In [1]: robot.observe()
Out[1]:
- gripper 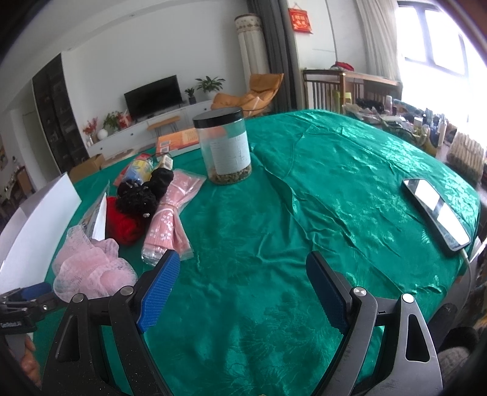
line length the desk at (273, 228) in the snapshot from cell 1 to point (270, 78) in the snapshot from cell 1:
2.295m.
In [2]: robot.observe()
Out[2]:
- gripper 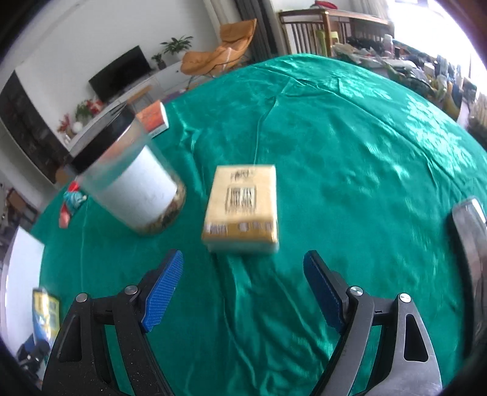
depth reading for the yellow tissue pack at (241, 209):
0.137m.
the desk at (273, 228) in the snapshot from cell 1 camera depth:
0.225m.
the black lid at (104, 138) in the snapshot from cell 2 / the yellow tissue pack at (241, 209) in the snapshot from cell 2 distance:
0.118m.
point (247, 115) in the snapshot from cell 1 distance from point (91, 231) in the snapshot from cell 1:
1.952m.
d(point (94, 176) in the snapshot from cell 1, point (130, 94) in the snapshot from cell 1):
2.526m.
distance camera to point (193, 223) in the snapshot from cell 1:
0.256m.
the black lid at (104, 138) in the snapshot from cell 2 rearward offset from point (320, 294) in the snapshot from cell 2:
0.023m.
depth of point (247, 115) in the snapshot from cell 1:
1.856m.
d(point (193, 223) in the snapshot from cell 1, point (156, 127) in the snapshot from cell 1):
2.713m.
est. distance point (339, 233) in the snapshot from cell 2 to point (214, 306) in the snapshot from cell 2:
0.111m.
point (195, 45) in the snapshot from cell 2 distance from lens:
1.876m.
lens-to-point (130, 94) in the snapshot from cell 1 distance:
2.171m.
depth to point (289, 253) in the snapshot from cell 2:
0.136m.
